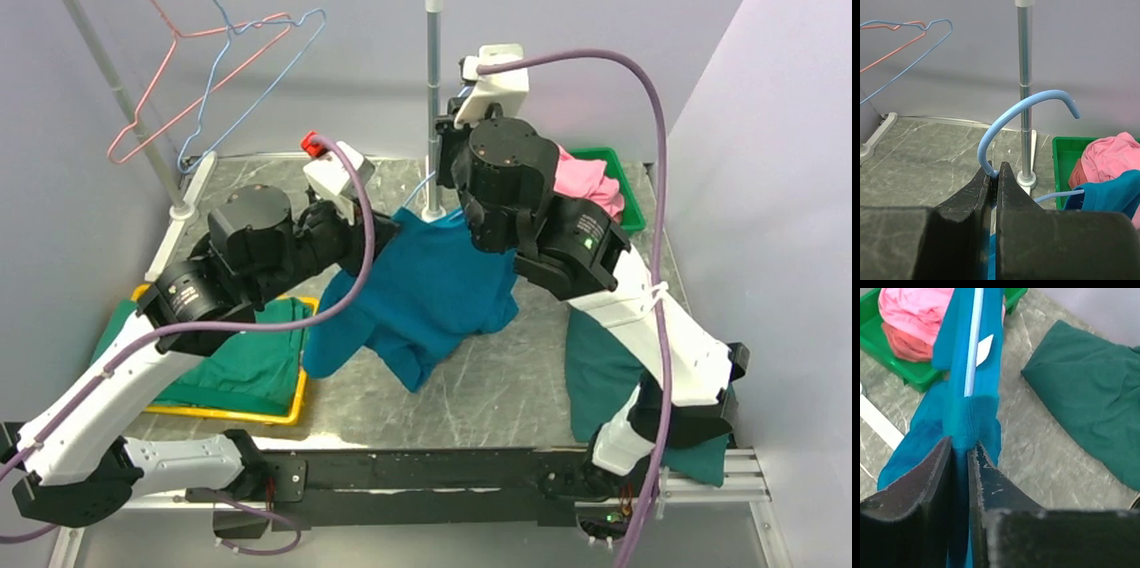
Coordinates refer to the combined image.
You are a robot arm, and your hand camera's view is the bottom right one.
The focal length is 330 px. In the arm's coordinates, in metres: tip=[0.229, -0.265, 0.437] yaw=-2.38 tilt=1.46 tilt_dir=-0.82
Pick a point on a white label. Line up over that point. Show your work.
White label: pixel (984, 349)
Where the gripper would land: (961, 445)
Offset right in the image: about 0.009 m
Offset up in the image: about 0.045 m
Image right, in the arm's axes = (cos(yaw), sin(yaw)) = (cos(-2.38), sin(-2.38)) = (-0.724, -0.690)
Image up, in the arm's axes = (-sin(yaw), cos(yaw)) = (0.690, -0.724)
Move = offset right * image right + offset up * image up = 0.009 * (-0.724, -0.690) + 0.045 * (0.690, -0.724) = (0.025, -0.039) m
Goal = tip + move = (0.229, -0.265) + (0.025, -0.039) = (0.254, -0.304) m
Distance to move = sqrt(0.025^2 + (-0.039)^2) = 0.046 m
Already lined up (within 0.02 m)? 0.046 >= 0.02, so no
